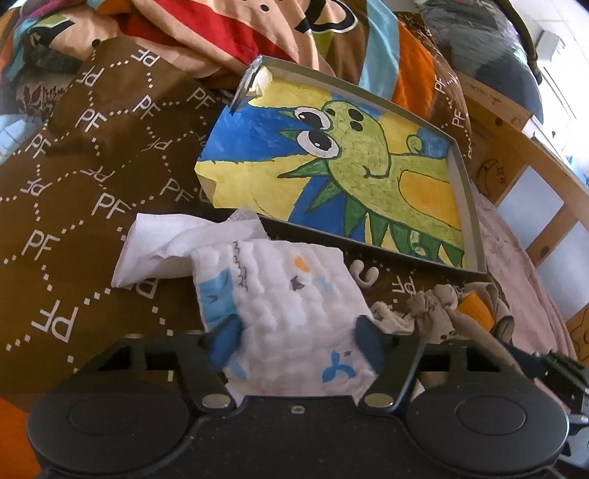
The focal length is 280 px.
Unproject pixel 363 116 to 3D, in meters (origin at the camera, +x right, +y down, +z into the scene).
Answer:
(0.105, -0.191, 0.388)

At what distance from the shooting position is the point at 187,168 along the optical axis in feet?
0.888

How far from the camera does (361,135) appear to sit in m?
0.373

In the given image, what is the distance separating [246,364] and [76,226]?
17.9cm

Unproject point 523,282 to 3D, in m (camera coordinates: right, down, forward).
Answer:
(0.390, 0.069, 0.347)

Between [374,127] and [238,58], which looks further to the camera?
[374,127]

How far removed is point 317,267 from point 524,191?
2.038ft

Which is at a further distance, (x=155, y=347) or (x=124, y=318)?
(x=124, y=318)

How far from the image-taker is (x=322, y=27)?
1.136ft

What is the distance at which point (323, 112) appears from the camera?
367 millimetres

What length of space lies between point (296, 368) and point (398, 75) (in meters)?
0.462

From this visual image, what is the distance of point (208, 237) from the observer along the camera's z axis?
0.178 metres

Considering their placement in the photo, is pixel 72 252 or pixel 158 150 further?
pixel 158 150

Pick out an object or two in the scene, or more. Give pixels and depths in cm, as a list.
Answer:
- shallow grey box lid (464, 184): 37.9 cm
- plain white gauze cloth (158, 251): 15.6 cm
- white muslin cloth (291, 292): 17.0 cm
- brown bedspread (91, 176): 21.8 cm

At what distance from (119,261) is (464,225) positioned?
1.393 feet

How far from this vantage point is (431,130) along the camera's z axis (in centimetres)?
41.1

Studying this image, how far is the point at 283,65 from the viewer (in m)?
0.340

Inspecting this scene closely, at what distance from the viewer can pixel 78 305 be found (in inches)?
5.66
